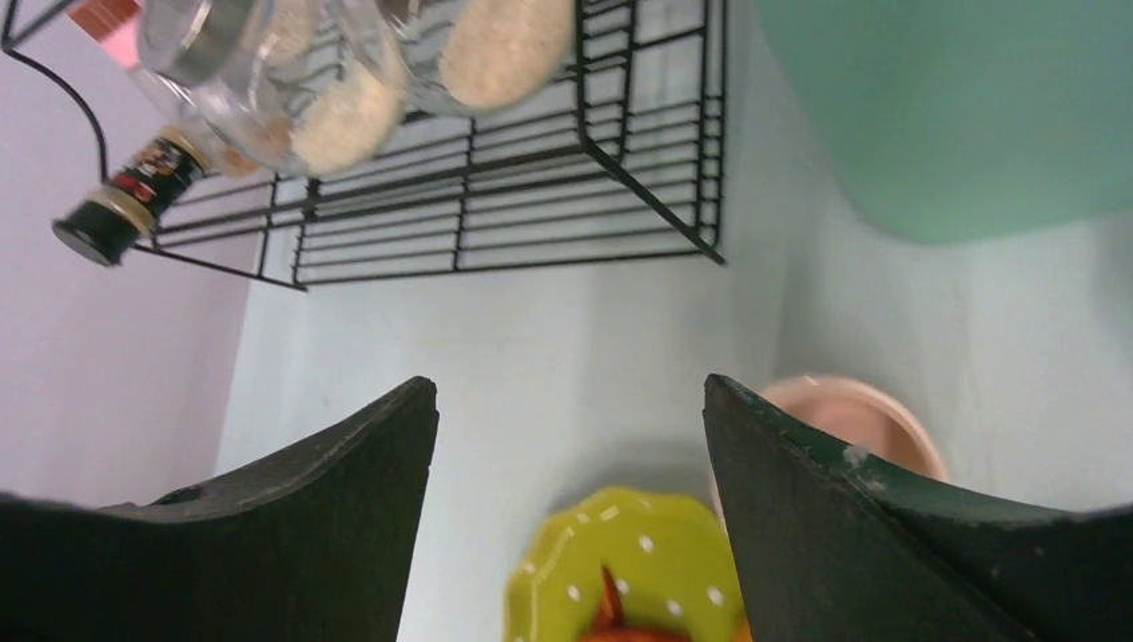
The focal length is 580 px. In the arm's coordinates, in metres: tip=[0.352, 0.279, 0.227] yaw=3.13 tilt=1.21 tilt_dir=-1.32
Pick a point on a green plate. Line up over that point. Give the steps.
Green plate: pixel (651, 535)
Spot straight below the gripper: (779, 430)
Gap right in the picture ~ -0.075 m
Gap up in the picture ~ -0.059 m
Picture right, in the arm's axes = (cos(yaw), sin(yaw)) = (cos(3.13), sin(3.13)) = (-1.000, 0.012)
Picture up, in the arm's axes = (-sin(yaw), cos(yaw)) = (-0.012, -1.000)
Move = gap right * picture right + gap up * picture up = -0.075 * (-1.000, 0.012) + (-0.059) * (-0.012, -1.000) = (0.076, 0.058) m
Goal = tip + move = (0.352, 0.279) + (0.076, 0.058) = (0.428, 0.337) m
Distance to move = sqrt(0.076**2 + 0.058**2) = 0.096 m
Lined up already (within 0.02 m)? 0.096 >= 0.02, so no
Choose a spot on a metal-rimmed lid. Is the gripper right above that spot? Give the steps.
Metal-rimmed lid: pixel (190, 30)
Spot straight below the gripper: (779, 430)
Gap right in the picture ~ -0.160 m
Gap up in the picture ~ 0.156 m
Picture right, in the arm's axes = (cos(yaw), sin(yaw)) = (cos(3.13), sin(3.13)) = (-1.000, 0.012)
Picture up, in the arm's axes = (-sin(yaw), cos(yaw)) = (-0.012, -1.000)
Move = gap right * picture right + gap up * picture up = -0.160 * (-1.000, 0.012) + 0.156 * (-0.012, -1.000) = (0.158, -0.158) m
Goal = tip + move = (0.352, 0.279) + (0.158, -0.158) = (0.510, 0.121) m
Distance to move = sqrt(0.158**2 + (-0.158)**2) = 0.223 m
Lined up (within 0.02 m)? 0.223 >= 0.02, so no
